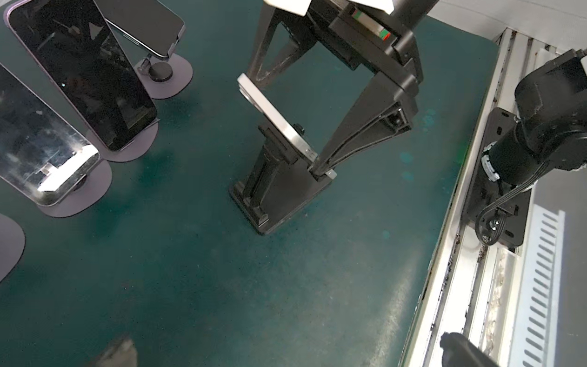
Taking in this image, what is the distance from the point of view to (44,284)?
12.17 inches

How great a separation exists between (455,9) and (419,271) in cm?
49.9

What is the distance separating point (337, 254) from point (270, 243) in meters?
0.08

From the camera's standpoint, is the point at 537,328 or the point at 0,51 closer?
the point at 537,328

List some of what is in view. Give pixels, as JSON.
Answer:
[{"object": "black phone stand", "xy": [277, 191]}]

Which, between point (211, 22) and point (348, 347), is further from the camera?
point (211, 22)

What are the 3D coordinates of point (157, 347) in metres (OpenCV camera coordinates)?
(-0.129, 0.144, 0.297)

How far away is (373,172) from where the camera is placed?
410 mm

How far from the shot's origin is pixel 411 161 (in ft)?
1.39

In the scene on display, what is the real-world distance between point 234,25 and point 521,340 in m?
0.55

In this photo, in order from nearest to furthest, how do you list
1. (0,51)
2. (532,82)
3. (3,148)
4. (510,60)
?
(3,148) → (532,82) → (0,51) → (510,60)

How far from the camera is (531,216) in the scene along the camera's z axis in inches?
15.77

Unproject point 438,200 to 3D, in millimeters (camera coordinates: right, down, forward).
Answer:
(182, 19, 401)

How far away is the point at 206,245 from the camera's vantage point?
344 millimetres

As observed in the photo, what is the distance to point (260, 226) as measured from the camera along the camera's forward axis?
35.2cm

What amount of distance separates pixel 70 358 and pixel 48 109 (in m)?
0.22

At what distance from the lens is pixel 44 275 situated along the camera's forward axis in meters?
0.31

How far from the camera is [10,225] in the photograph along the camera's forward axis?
1.075ft
